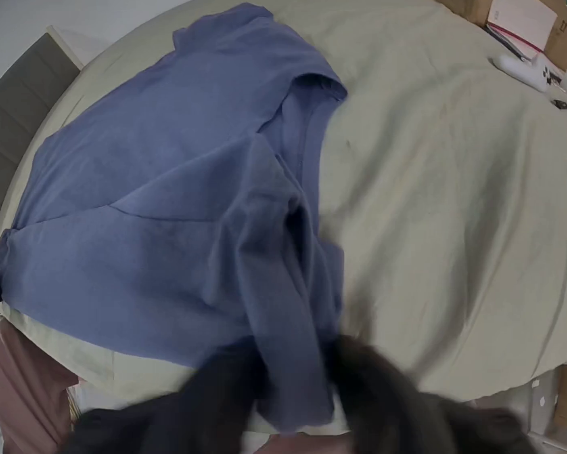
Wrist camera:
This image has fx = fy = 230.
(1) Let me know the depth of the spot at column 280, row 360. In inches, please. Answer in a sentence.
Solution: In this image, the depth of the spot at column 280, row 360 is roughly 3.5 inches.
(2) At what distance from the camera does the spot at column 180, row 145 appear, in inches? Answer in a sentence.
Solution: Seen from the camera, the spot at column 180, row 145 lies at a depth of 6.7 inches.
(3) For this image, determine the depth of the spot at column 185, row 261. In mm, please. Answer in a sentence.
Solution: The depth of the spot at column 185, row 261 is 127 millimeters.
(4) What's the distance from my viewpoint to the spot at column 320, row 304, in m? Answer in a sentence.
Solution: In camera coordinates, the spot at column 320, row 304 has a depth of 0.112 meters.
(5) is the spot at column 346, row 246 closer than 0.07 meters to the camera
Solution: no
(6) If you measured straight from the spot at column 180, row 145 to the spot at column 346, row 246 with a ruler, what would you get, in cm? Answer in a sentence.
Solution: Between the spot at column 180, row 145 and the spot at column 346, row 246, the distance is 15.0 centimeters.
